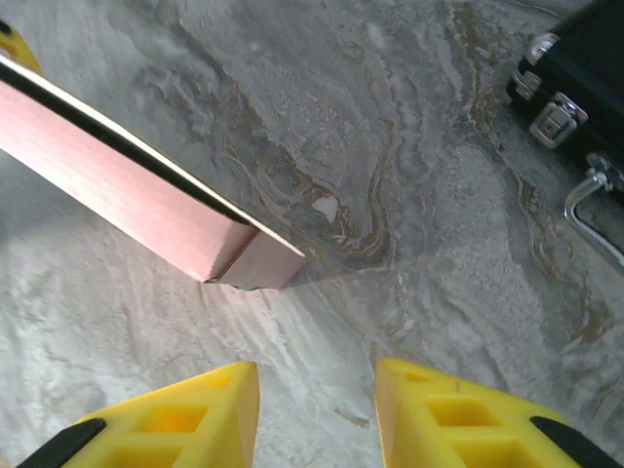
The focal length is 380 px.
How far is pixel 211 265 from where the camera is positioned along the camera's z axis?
0.145 m

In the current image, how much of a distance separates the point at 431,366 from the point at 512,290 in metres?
0.079

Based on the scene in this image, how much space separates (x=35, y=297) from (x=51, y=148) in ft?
0.603

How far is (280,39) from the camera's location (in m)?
0.357

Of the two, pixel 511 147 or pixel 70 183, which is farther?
pixel 511 147

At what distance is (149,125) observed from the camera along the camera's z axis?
0.333 meters

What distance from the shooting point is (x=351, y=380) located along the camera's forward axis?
0.252 meters

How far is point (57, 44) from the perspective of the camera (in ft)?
1.223

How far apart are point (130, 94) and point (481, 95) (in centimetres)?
31.2

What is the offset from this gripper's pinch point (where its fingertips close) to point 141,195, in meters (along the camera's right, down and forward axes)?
(-0.068, -0.051, 0.054)

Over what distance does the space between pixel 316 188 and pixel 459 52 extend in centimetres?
18.5

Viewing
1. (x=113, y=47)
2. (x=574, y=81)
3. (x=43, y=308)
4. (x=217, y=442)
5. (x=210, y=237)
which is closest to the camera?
(x=217, y=442)

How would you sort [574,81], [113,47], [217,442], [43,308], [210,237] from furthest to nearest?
[113,47], [43,308], [574,81], [210,237], [217,442]

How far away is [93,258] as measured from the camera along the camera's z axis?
293 mm

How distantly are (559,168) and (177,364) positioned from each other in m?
0.320

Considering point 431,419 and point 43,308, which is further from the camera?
point 43,308

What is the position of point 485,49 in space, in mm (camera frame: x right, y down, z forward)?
(154, -166, 338)

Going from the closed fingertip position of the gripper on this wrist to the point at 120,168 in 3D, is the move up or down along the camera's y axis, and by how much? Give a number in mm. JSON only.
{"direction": "up", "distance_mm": 61}

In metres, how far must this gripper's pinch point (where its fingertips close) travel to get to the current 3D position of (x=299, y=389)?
0.173

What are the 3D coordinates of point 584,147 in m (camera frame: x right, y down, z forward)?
(0.191, -0.061, 0.266)

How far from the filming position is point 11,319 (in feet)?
0.920

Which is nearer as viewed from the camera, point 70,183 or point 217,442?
point 217,442

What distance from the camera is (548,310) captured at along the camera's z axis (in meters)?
0.259

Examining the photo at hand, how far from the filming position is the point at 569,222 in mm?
272

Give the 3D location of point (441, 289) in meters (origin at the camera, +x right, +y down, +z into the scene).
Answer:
(0.090, 0.039, 0.269)

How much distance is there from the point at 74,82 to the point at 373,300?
33.9 cm

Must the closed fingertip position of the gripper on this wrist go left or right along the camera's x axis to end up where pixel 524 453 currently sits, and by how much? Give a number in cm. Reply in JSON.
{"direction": "right", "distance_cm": 3.0}
